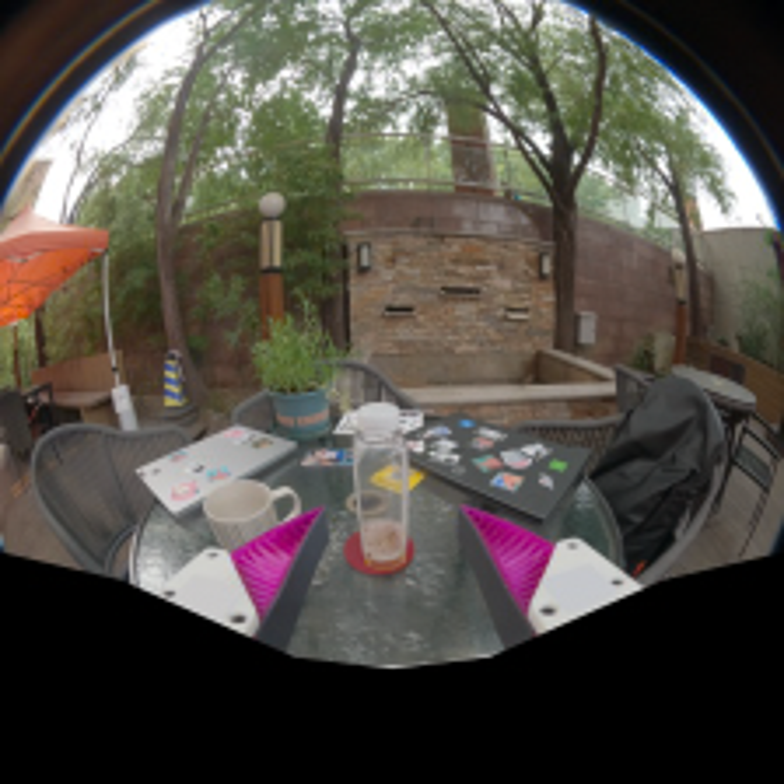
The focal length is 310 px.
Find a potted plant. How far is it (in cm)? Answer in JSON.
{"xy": [292, 362], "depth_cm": 61.9}
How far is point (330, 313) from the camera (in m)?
2.781
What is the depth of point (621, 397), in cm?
120.4
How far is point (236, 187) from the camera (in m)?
2.125
